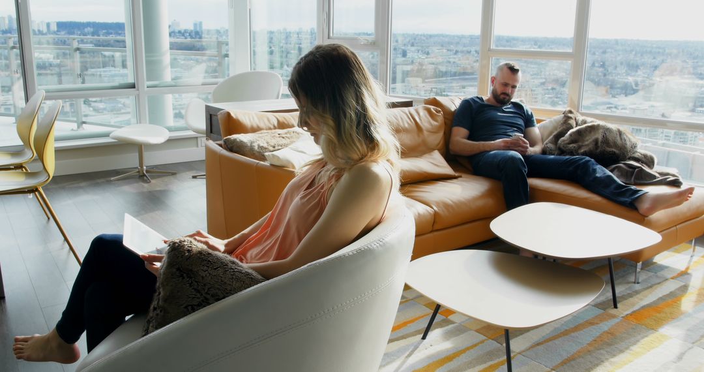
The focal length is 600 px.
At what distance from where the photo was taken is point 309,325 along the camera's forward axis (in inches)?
43.6

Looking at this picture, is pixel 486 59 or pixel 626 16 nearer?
pixel 626 16

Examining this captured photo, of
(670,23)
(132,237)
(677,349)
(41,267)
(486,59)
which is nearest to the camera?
(132,237)

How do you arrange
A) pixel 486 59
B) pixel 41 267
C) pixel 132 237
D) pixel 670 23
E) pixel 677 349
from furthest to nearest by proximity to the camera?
pixel 486 59
pixel 670 23
pixel 41 267
pixel 677 349
pixel 132 237

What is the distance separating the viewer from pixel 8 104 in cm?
504

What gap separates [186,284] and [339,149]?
1.61 ft

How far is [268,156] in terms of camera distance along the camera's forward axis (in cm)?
282

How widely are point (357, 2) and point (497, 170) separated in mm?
2939

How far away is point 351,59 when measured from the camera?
57.4 inches

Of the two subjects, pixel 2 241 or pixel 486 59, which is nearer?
pixel 2 241

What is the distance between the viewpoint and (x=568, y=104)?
448 cm

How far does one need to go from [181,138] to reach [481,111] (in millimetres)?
3139

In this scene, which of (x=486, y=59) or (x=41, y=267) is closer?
(x=41, y=267)

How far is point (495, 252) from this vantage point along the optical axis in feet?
8.14

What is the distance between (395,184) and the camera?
1.50m

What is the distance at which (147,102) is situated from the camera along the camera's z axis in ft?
18.8

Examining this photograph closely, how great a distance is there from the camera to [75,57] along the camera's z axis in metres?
5.34

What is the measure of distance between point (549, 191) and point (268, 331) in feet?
8.84

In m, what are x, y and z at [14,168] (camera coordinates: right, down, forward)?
(-1.94, -0.10, 3.43)

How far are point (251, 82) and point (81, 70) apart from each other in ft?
5.02

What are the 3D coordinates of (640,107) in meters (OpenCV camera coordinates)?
(2.01, -0.55, 4.15)

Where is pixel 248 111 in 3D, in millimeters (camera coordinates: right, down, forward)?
(-579, -416, 3326)

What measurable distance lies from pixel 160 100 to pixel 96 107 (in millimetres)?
594
